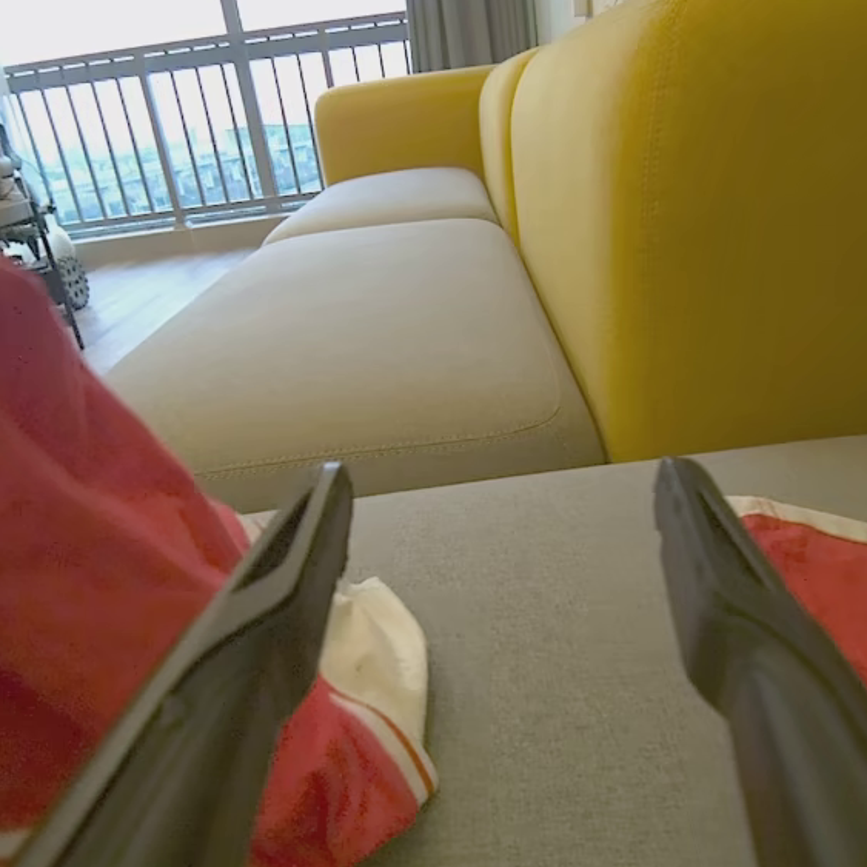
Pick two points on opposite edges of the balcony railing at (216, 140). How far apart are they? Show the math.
True size ≈ 71.7 cm
Opposite edges: (203, 39), (227, 217)
Apparent size = √((227 − 203)² + (217 − 39)²) = 180 px
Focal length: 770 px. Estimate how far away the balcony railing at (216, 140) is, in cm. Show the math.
Distance from the camera = focal length × true size / apparent size = 770 × 71.7 / 180 = 306.7 cm
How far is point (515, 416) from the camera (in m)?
0.626
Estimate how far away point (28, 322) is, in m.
0.197
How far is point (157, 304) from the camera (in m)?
2.456
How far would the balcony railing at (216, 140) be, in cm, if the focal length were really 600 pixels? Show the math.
Distance from the camera = focal length × true size / apparent size = 600 × 71.7 / 180 = 239.0 cm
